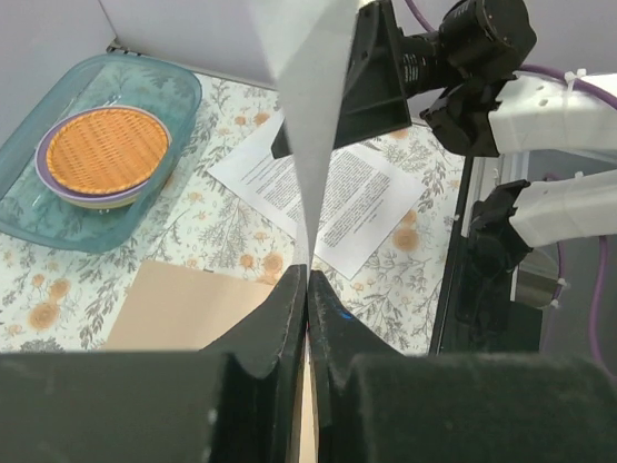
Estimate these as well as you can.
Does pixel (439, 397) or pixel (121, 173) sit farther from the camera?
Pixel (121, 173), by depth.
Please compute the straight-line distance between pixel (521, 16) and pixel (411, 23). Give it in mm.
I get 329 mm.
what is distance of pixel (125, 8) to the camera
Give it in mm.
Somewhere near 816 mm.
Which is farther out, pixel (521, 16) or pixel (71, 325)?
Pixel (71, 325) is more distant.
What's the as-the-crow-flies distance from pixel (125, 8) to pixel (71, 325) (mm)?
Just about 594 mm.
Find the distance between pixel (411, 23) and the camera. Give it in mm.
That's 663 mm.
